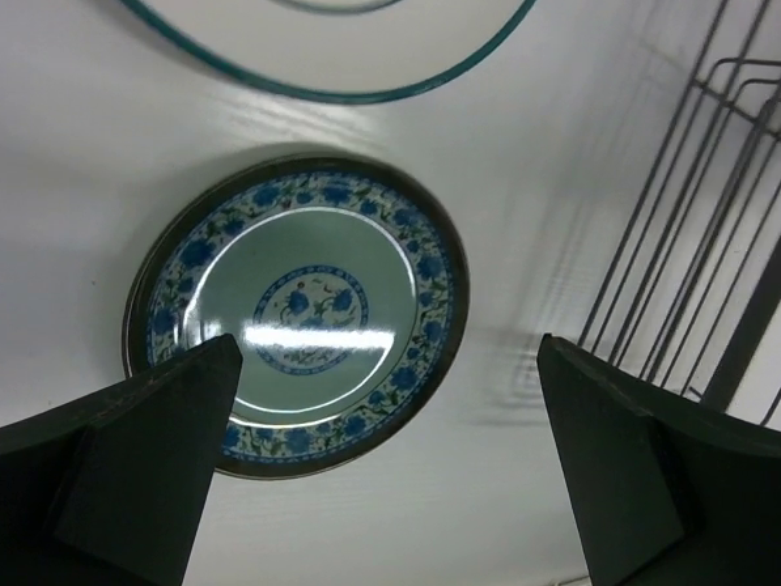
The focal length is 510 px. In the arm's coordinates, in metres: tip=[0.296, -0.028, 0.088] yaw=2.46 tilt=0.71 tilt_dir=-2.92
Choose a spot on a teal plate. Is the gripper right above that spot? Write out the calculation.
Teal plate: pixel (301, 309)
Going straight down, the gripper lands at: (301, 270)
Gap right in the picture: about 0.000 m
Gap up in the picture: about -0.018 m
Picture right, in the arm's axes = (cos(yaw), sin(yaw)) = (cos(2.46), sin(2.46)) = (-0.777, 0.630)
Picture up, in the arm's axes = (-sin(yaw), cos(yaw)) = (-0.630, -0.777)
Move = gap right * picture right + gap up * picture up = 0.000 * (-0.777, 0.630) + (-0.018) * (-0.630, -0.777) = (0.011, 0.014) m
New position = tip + move = (0.296, -0.028) + (0.011, 0.014) = (0.307, -0.014) m
Length of the move = sqrt(0.011^2 + 0.014^2) = 0.018 m
Lined up (within 0.02 m)? 0.018 < 0.02, so yes
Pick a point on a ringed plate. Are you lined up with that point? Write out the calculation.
Ringed plate: pixel (353, 50)
Going straight down, the gripper lands at: (301, 270)
Gap right in the picture: about 0.025 m
Gap up in the picture: about 0.086 m
Picture right, in the arm's axes = (cos(yaw), sin(yaw)) = (cos(2.46), sin(2.46)) = (-0.777, 0.630)
Picture up, in the arm's axes = (-sin(yaw), cos(yaw)) = (-0.630, -0.777)
Move = gap right * picture right + gap up * picture up = 0.025 * (-0.777, 0.630) + 0.086 * (-0.630, -0.777) = (-0.074, -0.051) m
New position = tip + move = (0.296, -0.028) + (-0.074, -0.051) = (0.222, -0.079) m
Length of the move = sqrt((-0.074)^2 + (-0.051)^2) = 0.090 m
Lined up (within 0.02 m)? 0.090 >= 0.02, so no
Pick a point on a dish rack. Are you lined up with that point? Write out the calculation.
Dish rack: pixel (718, 204)
Going straight down, the gripper lands at: (301, 270)
Gap right in the picture: about 0.288 m
Gap up in the picture: about 0.002 m
Picture right, in the arm's axes = (cos(yaw), sin(yaw)) = (cos(2.46), sin(2.46)) = (-0.777, 0.630)
Picture up, in the arm's axes = (-sin(yaw), cos(yaw)) = (-0.630, -0.777)
Move = gap right * picture right + gap up * picture up = 0.288 * (-0.777, 0.630) + 0.002 * (-0.630, -0.777) = (-0.225, 0.180) m
New position = tip + move = (0.296, -0.028) + (-0.225, 0.180) = (0.071, 0.152) m
Length of the move = sqrt((-0.225)^2 + 0.180^2) = 0.288 m
Lined up (within 0.02 m)? 0.288 >= 0.02, so no
